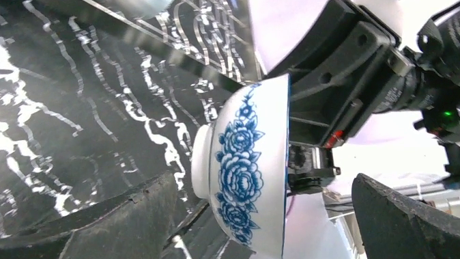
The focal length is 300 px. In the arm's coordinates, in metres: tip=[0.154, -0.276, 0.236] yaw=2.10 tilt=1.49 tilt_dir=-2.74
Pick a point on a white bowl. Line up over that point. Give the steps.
White bowl: pixel (239, 148)
Going straight down, the gripper lands at: (215, 188)
Gap right in the picture ~ -0.013 m (as if seen from straight overhead; perspective puts the point's pixel right of the landing spot)
Gap up in the picture ~ 0.011 m
Picture right, in the arm's axes = (cos(yaw), sin(yaw)) = (cos(2.10), sin(2.10)) = (-0.505, 0.863)
Picture up, in the arm's axes = (-sin(yaw), cos(yaw)) = (-0.863, -0.505)
Move = gap right * picture right + gap up * picture up = -0.013 * (-0.505, 0.863) + 0.011 * (-0.863, -0.505) = (-0.003, -0.017) m
New position = tip + move = (0.154, -0.276) + (-0.003, -0.017) = (0.151, -0.293) m
Length of the move = sqrt((-0.003)**2 + (-0.017)**2) = 0.017 m
Lined up to begin with (within 0.02 m)? 0.017 < 0.02, so yes
